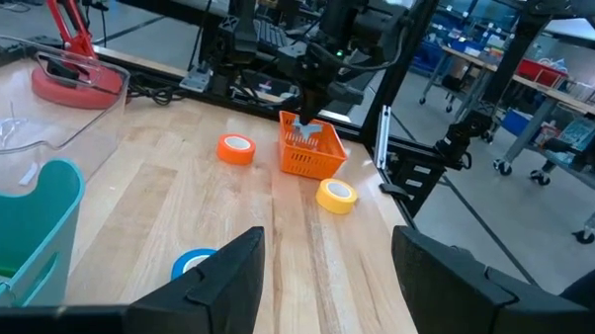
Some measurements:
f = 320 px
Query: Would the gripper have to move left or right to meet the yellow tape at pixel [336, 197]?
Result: right
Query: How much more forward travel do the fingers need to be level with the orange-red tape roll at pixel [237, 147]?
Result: ~40 centimeters
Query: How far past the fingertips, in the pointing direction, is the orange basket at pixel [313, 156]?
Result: ~41 centimeters
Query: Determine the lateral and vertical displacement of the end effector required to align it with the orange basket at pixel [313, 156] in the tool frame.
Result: right 1 centimeter; down 9 centimeters
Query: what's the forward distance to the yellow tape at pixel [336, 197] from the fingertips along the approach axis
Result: ~35 centimeters
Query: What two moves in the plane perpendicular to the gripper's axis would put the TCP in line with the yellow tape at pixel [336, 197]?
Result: right 5 centimeters / down 13 centimeters
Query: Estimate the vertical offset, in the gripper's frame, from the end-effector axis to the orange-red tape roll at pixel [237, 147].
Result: down 7 centimeters
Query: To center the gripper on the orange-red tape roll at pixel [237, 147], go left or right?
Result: left
